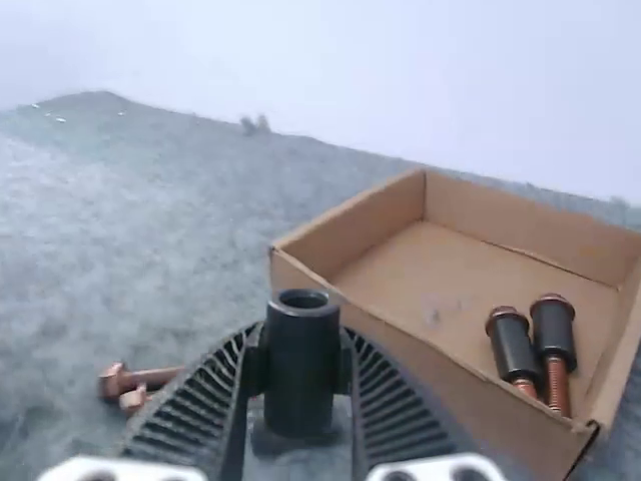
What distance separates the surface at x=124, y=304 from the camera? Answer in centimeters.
24.7 centimeters from the camera.
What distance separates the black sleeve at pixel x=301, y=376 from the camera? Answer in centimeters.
11.0 centimeters from the camera.
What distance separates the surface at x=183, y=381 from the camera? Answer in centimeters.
9.3 centimeters from the camera.
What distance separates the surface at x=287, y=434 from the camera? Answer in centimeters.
11.4 centimeters from the camera.
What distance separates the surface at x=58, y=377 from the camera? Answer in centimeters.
20.2 centimeters from the camera.
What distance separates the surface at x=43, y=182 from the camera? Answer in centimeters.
38.3 centimeters from the camera.
